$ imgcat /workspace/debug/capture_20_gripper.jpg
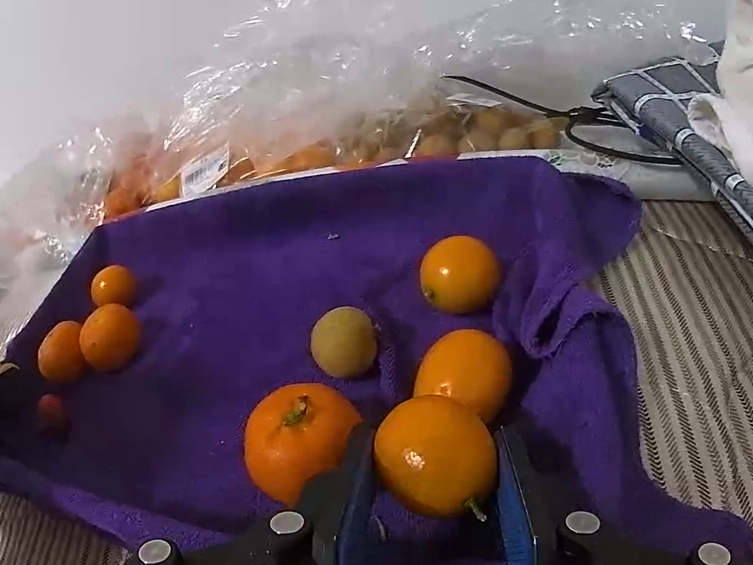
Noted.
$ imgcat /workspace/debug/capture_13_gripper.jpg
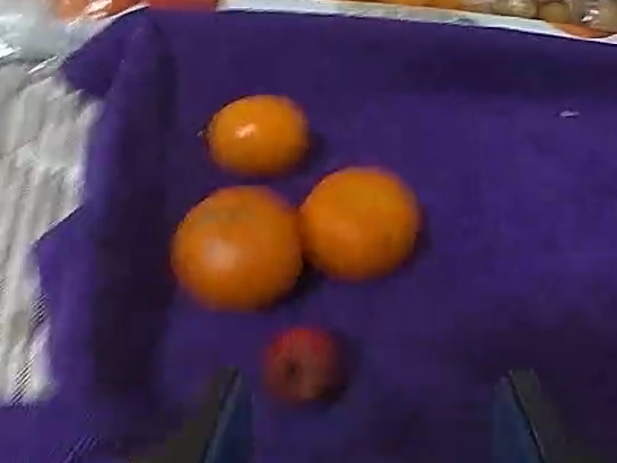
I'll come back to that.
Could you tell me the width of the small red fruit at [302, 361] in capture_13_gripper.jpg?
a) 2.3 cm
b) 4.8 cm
a)
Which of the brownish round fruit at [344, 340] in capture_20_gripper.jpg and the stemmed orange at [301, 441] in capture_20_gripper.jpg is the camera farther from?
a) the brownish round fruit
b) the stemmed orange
a)
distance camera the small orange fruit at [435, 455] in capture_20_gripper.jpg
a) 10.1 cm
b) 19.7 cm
a)
